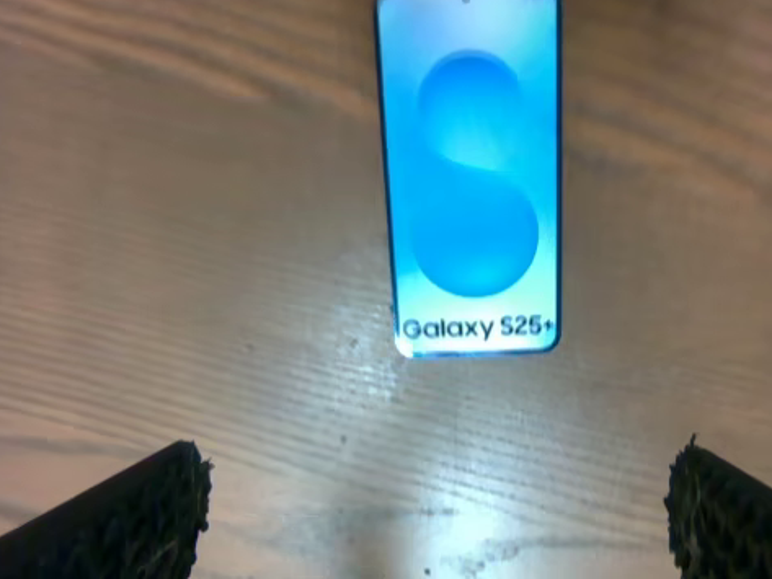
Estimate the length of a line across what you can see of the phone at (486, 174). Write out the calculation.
Physical size ≈ 7.4 cm
Endpoints: (386, 174), (560, 174)
Size in the image = 560 − 386 = 174 px
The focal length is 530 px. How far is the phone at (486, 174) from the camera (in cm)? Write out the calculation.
Distance from the camera = focal length × physical size ÷ size in the image = 530 × 7.4 ÷ 174 = 22.5 cm
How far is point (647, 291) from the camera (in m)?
0.245
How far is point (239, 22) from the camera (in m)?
0.221
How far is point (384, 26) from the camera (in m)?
0.213
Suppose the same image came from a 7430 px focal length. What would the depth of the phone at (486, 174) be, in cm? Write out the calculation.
Distance from the camera = focal length × physical size ÷ size in the image = 7430 × 7.4 ÷ 174 = 316.0 cm
